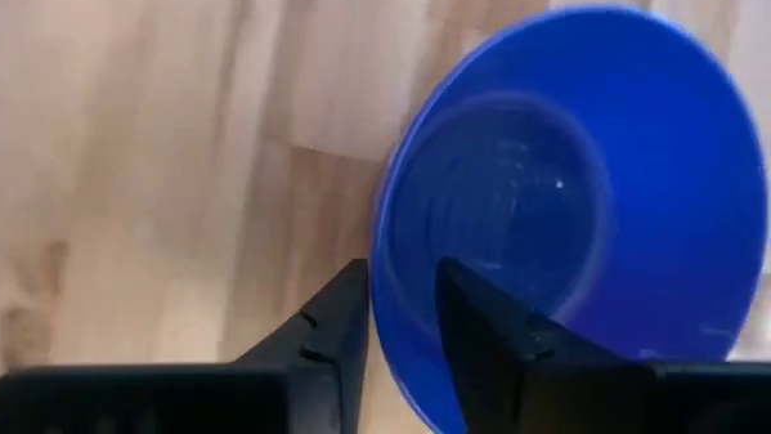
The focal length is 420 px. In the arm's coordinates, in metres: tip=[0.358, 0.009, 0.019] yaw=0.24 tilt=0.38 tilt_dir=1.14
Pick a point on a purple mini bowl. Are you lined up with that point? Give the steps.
Purple mini bowl: pixel (565, 191)
Spot straight below the gripper: (388, 261)
Offset right in the picture ≈ 0.063 m
Offset up in the picture ≈ 0.021 m
Picture right, in the arm's axes = (cos(yaw), sin(yaw)) = (cos(0.24), sin(0.24)) = (0.971, 0.238)
Picture up, in the arm's axes = (-sin(yaw), cos(yaw)) = (-0.238, 0.971)
Move = offset right × picture right + offset up × picture up = 0.063 × (0.971, 0.238) + 0.021 × (-0.238, 0.971) = (0.056, 0.035) m
New position = tip + move = (0.358, 0.009) + (0.056, 0.035) = (0.414, 0.044) m
Distance to move = √(0.056² + 0.035²) = 0.066 m
Lined up (within 0.02 m)? 0.066 ≥ 0.02, so no
